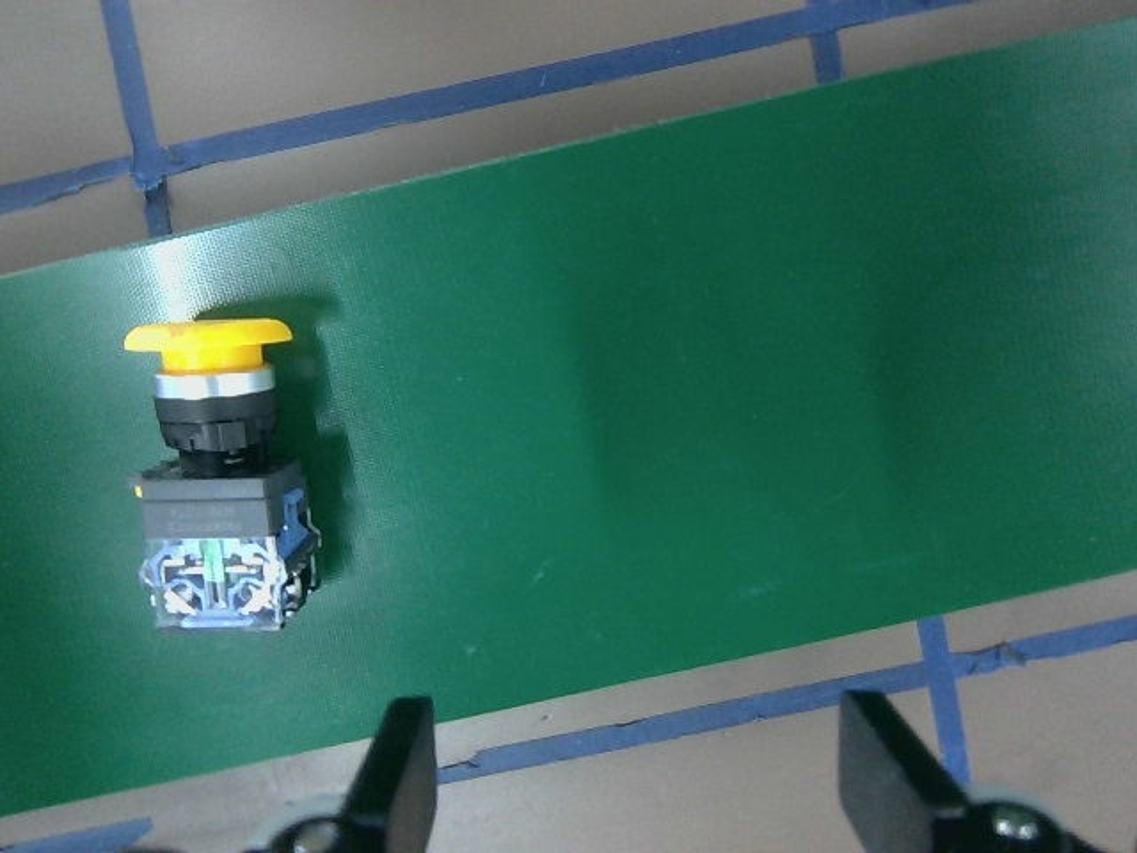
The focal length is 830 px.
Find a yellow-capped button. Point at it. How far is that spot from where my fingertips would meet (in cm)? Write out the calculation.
Where the fingertips would meet: at (632, 724), depth ≈ 16.0 cm
Yellow-capped button: at (203, 345), depth ≈ 21.0 cm
Ahead = object depth − fingertip depth = 21.0 − 16.0 = 5.0 cm
Right of the fingertips ≈ -10.5 cm
Down from the fingertips ≈ -7.8 cm
Distance = √(ahead² + right² + down²) = √(5.0² + (-10.5)² + (-7.8)²) = 14.0 cm
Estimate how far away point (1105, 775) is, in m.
0.31
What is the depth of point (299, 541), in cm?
22.0
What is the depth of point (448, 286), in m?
0.23
